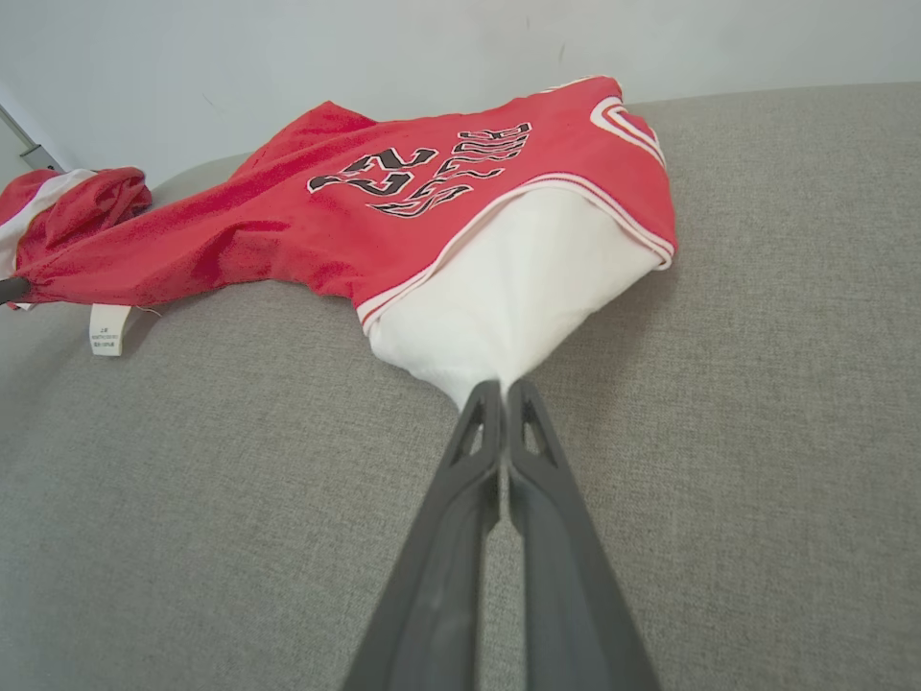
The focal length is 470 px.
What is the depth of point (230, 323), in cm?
27.0
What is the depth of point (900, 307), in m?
0.172
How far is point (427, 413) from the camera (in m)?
0.196
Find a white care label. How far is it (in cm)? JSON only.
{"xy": [108, 315], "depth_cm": 28.7}
